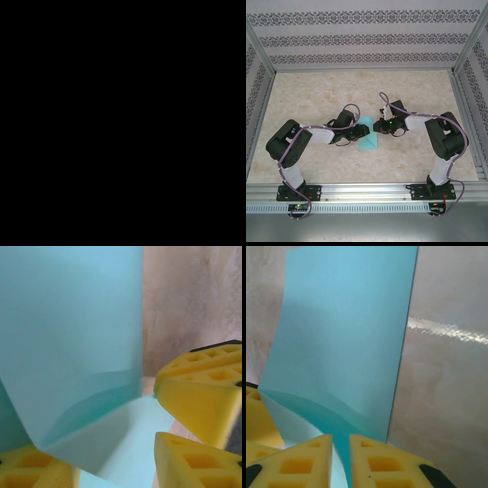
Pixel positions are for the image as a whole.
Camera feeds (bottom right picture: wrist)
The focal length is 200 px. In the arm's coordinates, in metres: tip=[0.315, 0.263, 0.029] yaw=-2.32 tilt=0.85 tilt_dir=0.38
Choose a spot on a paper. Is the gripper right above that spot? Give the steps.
Paper: at (345, 347)
Where the gripper would land: (367, 431)
Gap right in the image: about -0.015 m
Gap up in the image: about 0.045 m
Image right, in the arm's axes = (cos(yaw), sin(yaw)) = (cos(-2.32), sin(-2.32)) = (-0.681, -0.732)
Image up, in the arm's axes = (-sin(yaw), cos(yaw)) = (0.732, -0.681)
Move = gap right * image right + gap up * image up = -0.015 * (-0.681, -0.732) + 0.045 * (0.732, -0.681) = (0.043, -0.020) m
Goal = tip + move = (0.315, 0.263) + (0.043, -0.020) = (0.358, 0.243) m
Length of the move = sqrt(0.043^2 + (-0.020)^2) = 0.047 m
Lined up (within 0.02 m)? 0.047 >= 0.02, so no
